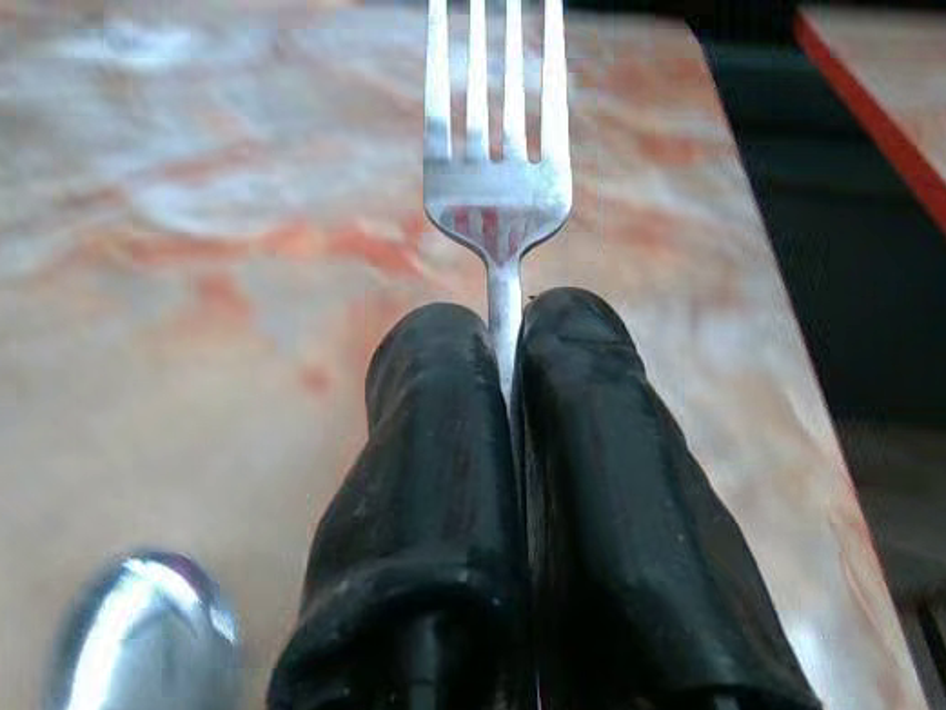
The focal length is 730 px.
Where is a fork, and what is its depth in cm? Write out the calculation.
Position in the image: (503, 204)
Opposite edges: (423, 202), (571, 202)
Size in pixels = 571 - 423 = 148 px
Physical size ≈ 2.3 cm
Distance = focal length * physical size / size in pixels = 730 * 2.3 / 148 = 11.3 cm
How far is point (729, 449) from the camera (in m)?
0.232
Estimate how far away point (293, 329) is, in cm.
27.4
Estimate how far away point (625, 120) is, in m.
0.469
